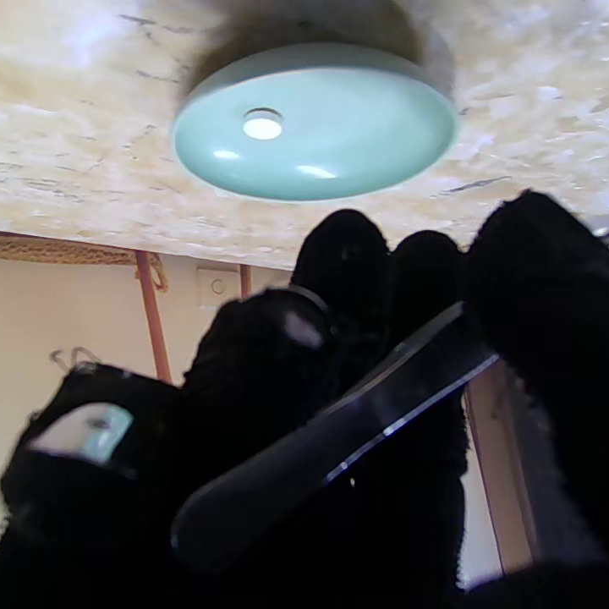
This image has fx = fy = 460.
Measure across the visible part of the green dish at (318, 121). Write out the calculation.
True size ≈ 9.2 cm
Edges: (173, 130), (456, 114)
Apparent size = √((456 − 173)² + (130 − 114)²) = 283 px
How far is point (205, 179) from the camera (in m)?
0.194
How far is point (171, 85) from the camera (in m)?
0.163
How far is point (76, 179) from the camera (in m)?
0.247
